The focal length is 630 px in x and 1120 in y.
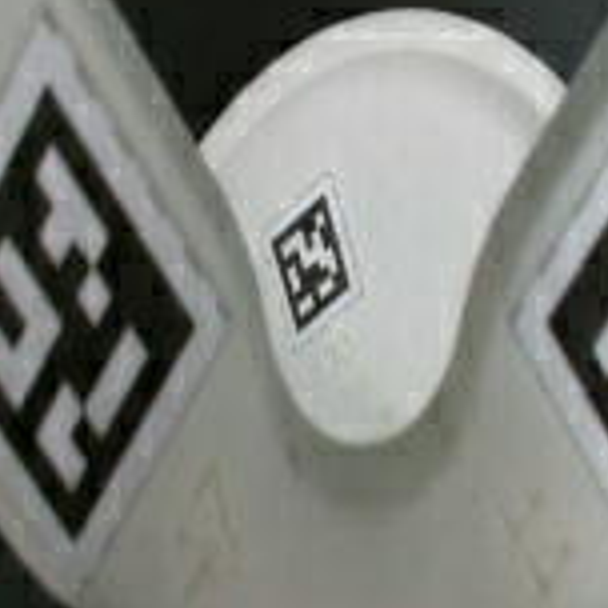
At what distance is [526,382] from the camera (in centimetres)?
6.5

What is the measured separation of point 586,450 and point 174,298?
0.04 metres

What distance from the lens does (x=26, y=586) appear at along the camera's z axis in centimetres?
21.8

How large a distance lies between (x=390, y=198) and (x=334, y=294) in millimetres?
26

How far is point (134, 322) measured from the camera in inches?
2.56

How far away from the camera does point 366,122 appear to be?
207 millimetres

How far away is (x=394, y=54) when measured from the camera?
0.20 m

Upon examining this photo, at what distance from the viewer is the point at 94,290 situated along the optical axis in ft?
0.21

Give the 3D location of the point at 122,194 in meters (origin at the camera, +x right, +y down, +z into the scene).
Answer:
(-0.018, -0.006, 0.063)

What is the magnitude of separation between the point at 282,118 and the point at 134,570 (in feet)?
0.47

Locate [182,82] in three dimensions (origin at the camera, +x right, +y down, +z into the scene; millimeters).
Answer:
(-39, -40, 205)

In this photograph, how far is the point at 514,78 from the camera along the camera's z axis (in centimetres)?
19.9

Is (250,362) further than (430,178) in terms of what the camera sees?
No

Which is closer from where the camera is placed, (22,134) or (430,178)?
(22,134)

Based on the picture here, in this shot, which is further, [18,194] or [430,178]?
[430,178]

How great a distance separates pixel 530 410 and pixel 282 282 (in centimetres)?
15.0

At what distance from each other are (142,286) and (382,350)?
15.9 centimetres

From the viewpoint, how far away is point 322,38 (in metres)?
0.19

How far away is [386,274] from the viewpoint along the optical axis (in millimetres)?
214

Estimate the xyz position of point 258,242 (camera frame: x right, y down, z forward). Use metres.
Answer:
(-0.015, -0.011, 0.209)
